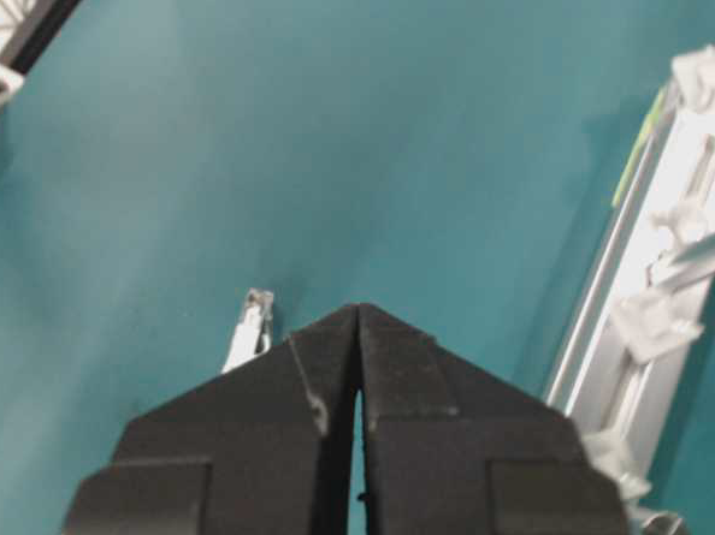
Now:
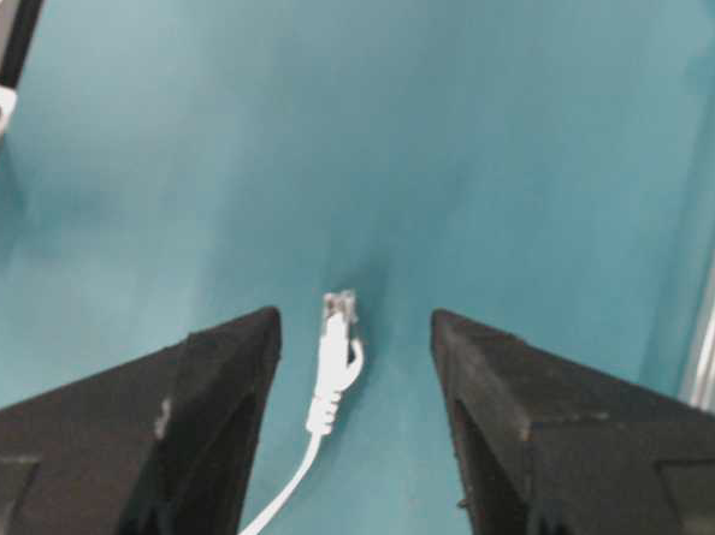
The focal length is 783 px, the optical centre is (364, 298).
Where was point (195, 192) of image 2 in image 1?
[161, 188]
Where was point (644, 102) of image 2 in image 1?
[530, 205]
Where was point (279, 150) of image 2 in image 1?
[238, 173]
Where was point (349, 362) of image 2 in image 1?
[257, 350]
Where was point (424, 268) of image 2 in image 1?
[335, 291]
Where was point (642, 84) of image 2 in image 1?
[530, 192]
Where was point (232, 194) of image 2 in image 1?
[191, 196]
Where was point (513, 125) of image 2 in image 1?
[428, 198]
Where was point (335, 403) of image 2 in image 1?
hidden
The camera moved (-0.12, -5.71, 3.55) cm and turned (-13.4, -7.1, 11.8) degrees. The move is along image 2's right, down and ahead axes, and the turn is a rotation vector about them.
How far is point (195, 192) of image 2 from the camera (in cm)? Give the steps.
In image 1: (161, 188)
Lens distortion: small
With the camera's turn undone = (161, 188) rotated by (13.4, 7.1, -11.8) degrees = (215, 35)
Shift in y = 35 - 192 = -157 px
Pixels from centre = 35 - 298 = -263 px
Depth = (focal length * move down - pixels from centre * move ahead) / shift = (783 * (-5.71) - (-263) * 3.55) / (-157) = (-4470.93 - (-933.65)) / (-157) = -3537.28 / (-157) = 22.5 cm
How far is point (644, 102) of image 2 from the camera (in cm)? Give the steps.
In image 1: (530, 205)
Lens distortion: small
With the camera's turn undone = (530, 205) rotated by (13.4, 7.1, -11.8) degrees = (604, -42)
Shift in y = -42 - 102 = -144 px
Pixels from centre = -42 - 298 = -340 px
Depth = (focal length * move down - pixels from centre * move ahead) / shift = (783 * (-5.71) - (-340) * 3.55) / (-144) = (-4470.93 - (-1207)) / (-144) = -3263.93 / (-144) = 22.7 cm
